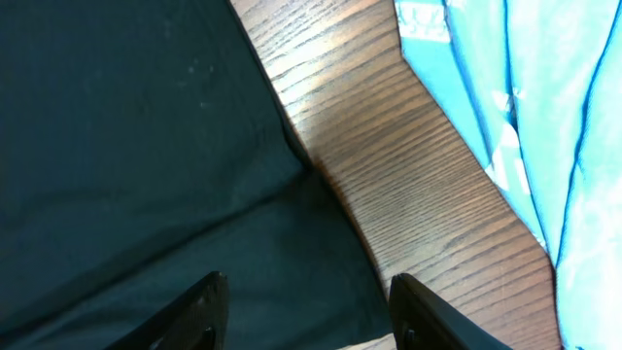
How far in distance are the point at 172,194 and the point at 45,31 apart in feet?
0.428

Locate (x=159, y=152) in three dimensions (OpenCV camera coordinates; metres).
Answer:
(-0.103, -0.015, 0.218)

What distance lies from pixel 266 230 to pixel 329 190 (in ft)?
0.182

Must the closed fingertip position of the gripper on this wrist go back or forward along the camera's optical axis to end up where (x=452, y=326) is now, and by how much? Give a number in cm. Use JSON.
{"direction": "back", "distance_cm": 3.4}

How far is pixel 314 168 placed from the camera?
0.695ft

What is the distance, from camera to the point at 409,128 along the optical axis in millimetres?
199

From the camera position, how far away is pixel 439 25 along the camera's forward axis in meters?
0.171

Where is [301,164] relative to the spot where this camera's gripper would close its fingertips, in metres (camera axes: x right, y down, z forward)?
(-0.004, -0.041, 0.117)

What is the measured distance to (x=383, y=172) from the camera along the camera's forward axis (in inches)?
8.23

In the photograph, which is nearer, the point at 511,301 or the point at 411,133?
the point at 411,133

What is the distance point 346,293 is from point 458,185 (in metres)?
0.112

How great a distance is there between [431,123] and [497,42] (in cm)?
5.5

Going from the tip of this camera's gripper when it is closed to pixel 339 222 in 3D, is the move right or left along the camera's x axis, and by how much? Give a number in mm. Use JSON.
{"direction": "right", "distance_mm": 22}

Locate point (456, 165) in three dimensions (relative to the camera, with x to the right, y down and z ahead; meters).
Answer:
(0.096, -0.005, 0.203)

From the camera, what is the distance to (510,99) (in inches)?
7.16

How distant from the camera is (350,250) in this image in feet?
0.743

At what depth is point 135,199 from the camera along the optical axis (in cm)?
23.0

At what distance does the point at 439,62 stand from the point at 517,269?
0.510 ft

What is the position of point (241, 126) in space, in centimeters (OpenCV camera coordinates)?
(-4.4, -3.1, 20.7)

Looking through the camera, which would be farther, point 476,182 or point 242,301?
point 242,301

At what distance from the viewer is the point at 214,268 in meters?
0.241

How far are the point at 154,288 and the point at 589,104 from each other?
314 millimetres

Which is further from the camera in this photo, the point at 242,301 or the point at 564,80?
the point at 242,301

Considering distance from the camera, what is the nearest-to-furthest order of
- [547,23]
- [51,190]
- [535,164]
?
[547,23]
[535,164]
[51,190]

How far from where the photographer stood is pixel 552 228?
0.654ft

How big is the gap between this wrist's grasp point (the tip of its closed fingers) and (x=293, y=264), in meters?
0.144

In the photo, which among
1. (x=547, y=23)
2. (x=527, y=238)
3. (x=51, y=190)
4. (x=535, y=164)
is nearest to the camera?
(x=547, y=23)
